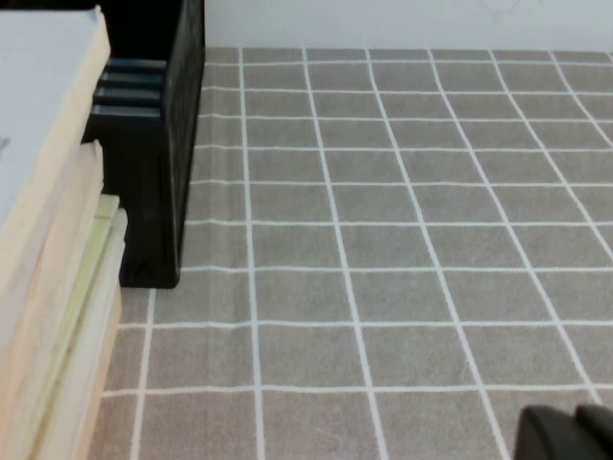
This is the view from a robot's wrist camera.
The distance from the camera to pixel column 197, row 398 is 11.8 inches.
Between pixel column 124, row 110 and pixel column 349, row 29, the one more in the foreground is pixel column 124, row 110.
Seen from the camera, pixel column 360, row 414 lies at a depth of 11.9 inches.
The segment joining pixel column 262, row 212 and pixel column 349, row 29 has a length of 8.6 inches.
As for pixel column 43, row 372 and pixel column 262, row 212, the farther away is pixel column 262, row 212.
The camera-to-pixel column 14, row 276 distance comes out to 7.1 inches.
